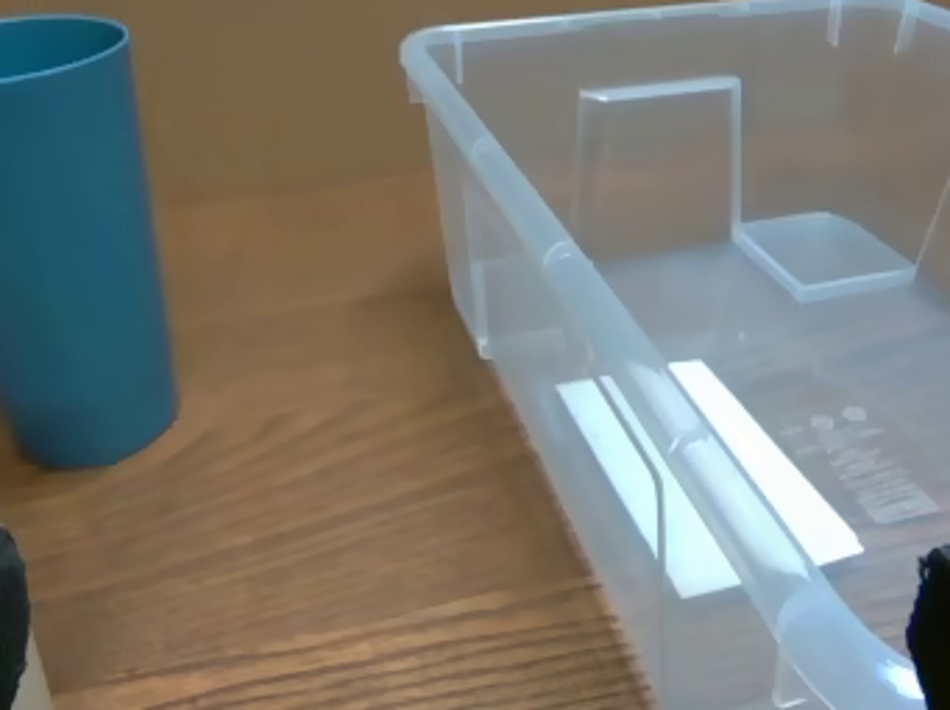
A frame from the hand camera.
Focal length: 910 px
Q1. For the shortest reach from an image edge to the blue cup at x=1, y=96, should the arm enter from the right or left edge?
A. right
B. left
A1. B. left

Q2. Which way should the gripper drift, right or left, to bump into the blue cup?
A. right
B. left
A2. B. left

